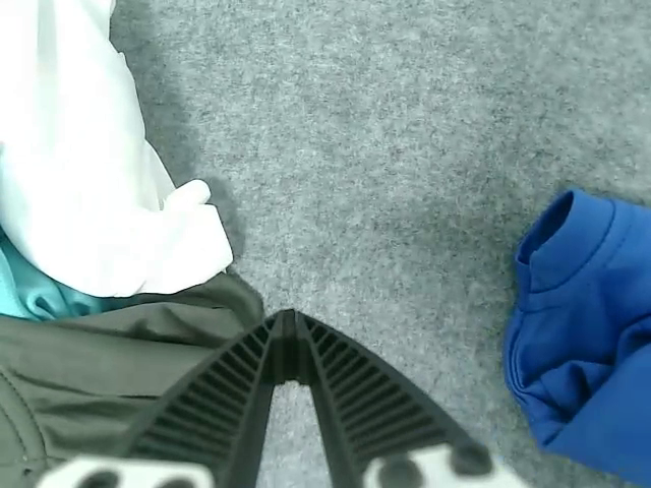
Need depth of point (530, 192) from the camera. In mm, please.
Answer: 228 millimeters
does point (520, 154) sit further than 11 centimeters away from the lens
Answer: Yes
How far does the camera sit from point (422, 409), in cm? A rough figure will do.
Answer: 9 centimeters
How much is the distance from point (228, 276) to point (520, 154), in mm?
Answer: 158 millimeters
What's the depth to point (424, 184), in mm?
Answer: 232 millimeters
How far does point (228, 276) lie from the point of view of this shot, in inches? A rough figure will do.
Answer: 9 inches
